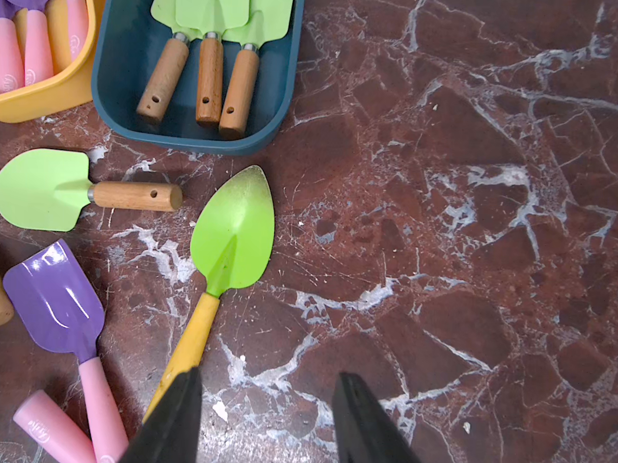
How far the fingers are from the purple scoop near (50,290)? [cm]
29.2 centimetres.
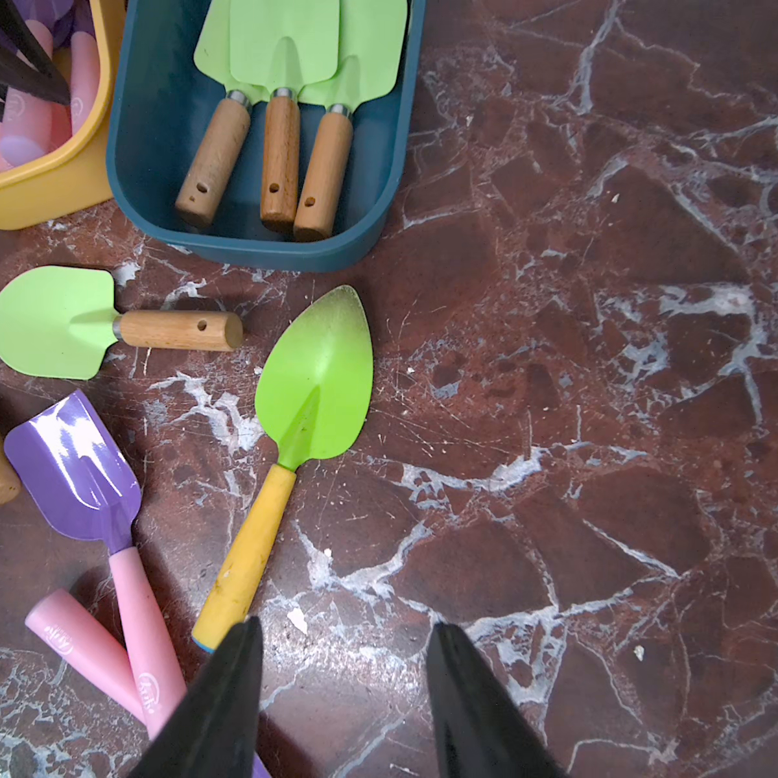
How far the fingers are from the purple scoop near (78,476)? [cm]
26.0 centimetres.
